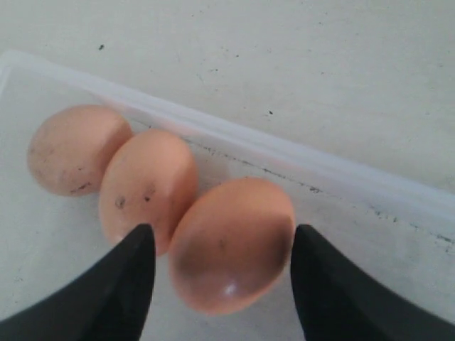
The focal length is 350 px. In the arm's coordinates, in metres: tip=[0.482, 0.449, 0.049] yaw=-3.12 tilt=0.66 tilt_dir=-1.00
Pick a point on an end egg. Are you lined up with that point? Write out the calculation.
End egg: at (231, 245)
Where the gripper would land, going straight down: (224, 248)
Error right in the picture: about 0.004 m
Error up in the picture: about 0.002 m
Picture right, in the arm's axes = (cos(yaw), sin(yaw)) = (cos(-3.12), sin(-3.12)) = (-1.000, -0.022)
Picture up, in the arm's axes = (-sin(yaw), cos(yaw)) = (0.022, -1.000)
Move = error right * picture right + error up * picture up = 0.004 * (-1.000, -0.022) + 0.002 * (0.022, -1.000) = (-0.004, -0.002) m
New position = tip + move = (0.482, 0.449) + (-0.004, -0.002) = (0.478, 0.447) m
Length of the move = sqrt((-0.004)^2 + (-0.002)^2) = 0.004 m
Lined up (within 0.02 m)? 0.004 < 0.02, so yes
